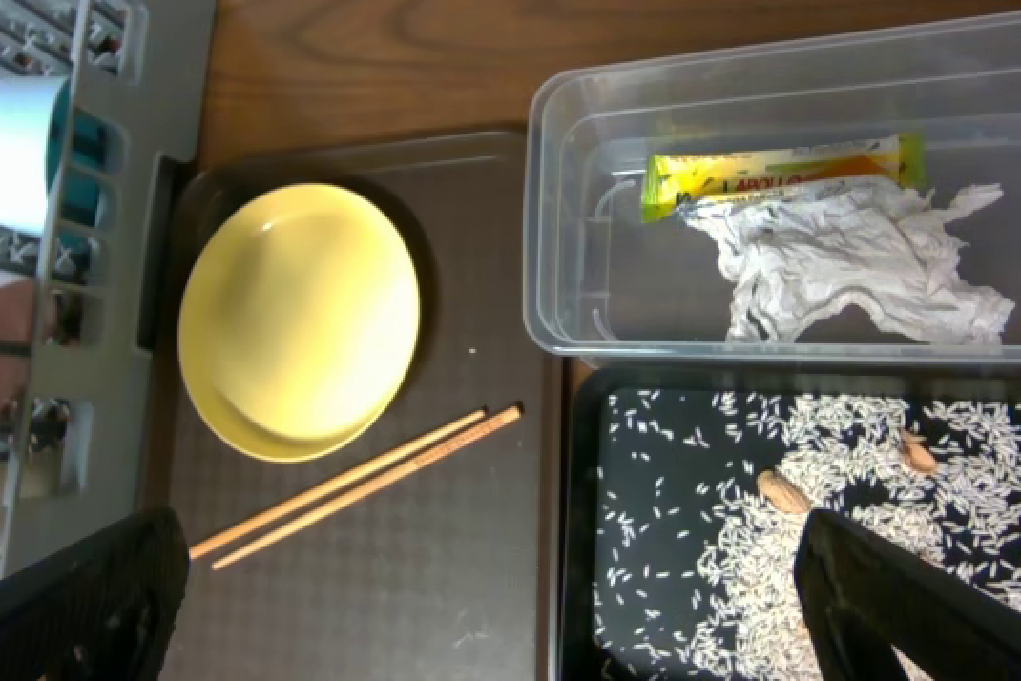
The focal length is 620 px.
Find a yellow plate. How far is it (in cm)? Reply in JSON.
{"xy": [300, 315], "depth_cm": 42.5}
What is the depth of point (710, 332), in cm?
34.0
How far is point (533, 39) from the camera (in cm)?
40.6
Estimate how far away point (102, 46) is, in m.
0.43
